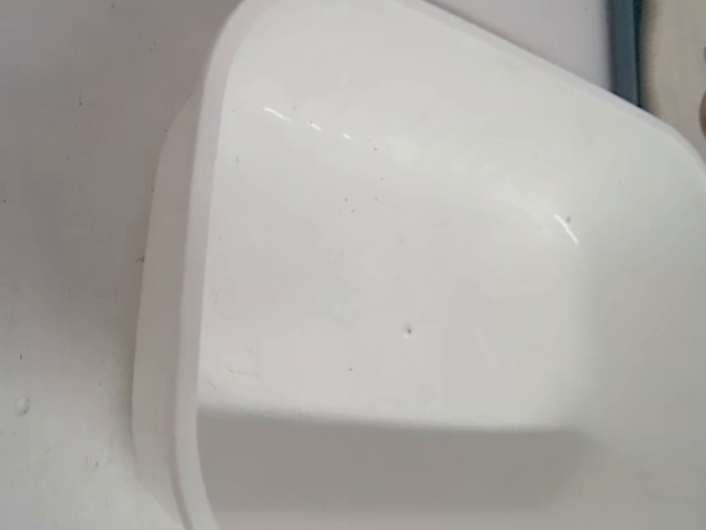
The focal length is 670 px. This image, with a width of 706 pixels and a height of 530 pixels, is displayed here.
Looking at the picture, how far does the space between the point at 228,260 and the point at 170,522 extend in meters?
0.083

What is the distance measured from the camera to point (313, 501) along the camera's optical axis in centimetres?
24.5

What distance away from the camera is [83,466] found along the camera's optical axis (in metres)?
0.190

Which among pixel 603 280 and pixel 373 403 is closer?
pixel 373 403

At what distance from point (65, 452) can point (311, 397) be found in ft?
0.306

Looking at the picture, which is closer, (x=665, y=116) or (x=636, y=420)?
(x=636, y=420)

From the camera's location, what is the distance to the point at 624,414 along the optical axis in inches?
12.91

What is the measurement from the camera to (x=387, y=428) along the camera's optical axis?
0.272 meters

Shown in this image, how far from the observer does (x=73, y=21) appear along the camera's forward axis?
0.201 metres

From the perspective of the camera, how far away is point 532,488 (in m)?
0.321

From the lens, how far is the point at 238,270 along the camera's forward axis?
9.25 inches

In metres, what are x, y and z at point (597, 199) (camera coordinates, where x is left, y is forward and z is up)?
(-0.110, 0.340, 0.029)

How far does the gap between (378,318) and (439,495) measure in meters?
0.072

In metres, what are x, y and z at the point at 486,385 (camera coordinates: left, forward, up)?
(-0.055, 0.314, -0.049)

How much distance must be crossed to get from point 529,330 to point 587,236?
5.2 cm

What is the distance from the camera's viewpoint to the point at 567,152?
1.018 feet

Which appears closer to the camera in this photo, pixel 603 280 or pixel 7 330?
pixel 7 330

